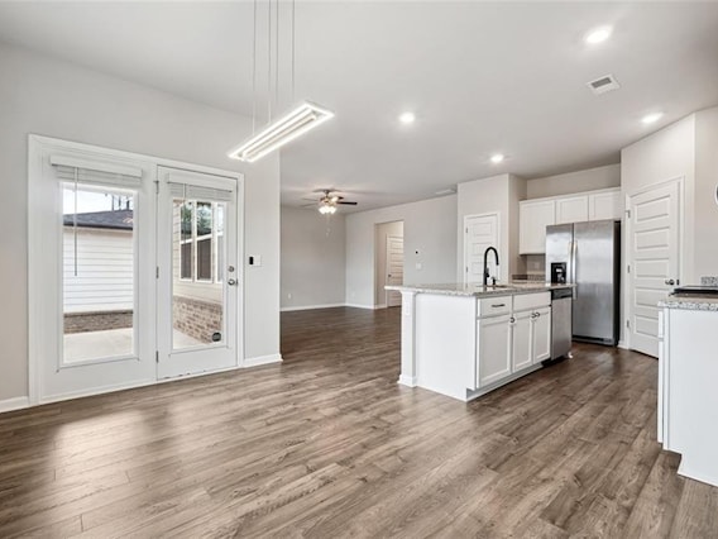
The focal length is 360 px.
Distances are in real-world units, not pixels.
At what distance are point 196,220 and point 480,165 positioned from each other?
4373 mm

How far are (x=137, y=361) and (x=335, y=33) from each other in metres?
3.27

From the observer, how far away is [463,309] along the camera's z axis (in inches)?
117

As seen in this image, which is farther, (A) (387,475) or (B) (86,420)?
(B) (86,420)

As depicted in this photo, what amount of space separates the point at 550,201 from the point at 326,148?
379cm

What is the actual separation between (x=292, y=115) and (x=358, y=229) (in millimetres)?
8219

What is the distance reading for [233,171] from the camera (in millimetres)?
3931

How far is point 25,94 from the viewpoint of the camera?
9.58 feet

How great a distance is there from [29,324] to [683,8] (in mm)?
5185

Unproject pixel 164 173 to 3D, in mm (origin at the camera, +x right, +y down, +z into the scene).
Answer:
(-1856, -920, 3531)

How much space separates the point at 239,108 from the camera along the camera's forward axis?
382 centimetres

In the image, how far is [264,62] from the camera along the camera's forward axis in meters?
2.98

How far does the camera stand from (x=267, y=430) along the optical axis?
2.45 metres

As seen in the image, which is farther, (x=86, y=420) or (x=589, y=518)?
(x=86, y=420)

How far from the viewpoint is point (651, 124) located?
4.01 meters

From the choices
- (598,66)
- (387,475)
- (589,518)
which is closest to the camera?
(589,518)

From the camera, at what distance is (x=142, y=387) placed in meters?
3.36

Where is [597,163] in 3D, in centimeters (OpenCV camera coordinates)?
(382, -169, 553)

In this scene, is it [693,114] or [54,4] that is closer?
[54,4]

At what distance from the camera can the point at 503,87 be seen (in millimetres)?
3298

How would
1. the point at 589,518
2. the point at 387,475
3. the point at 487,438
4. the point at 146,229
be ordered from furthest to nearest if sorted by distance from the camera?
the point at 146,229, the point at 487,438, the point at 387,475, the point at 589,518

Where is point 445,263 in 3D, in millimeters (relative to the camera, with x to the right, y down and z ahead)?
(2039, -137, 8239)

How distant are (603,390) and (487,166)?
12.8 ft
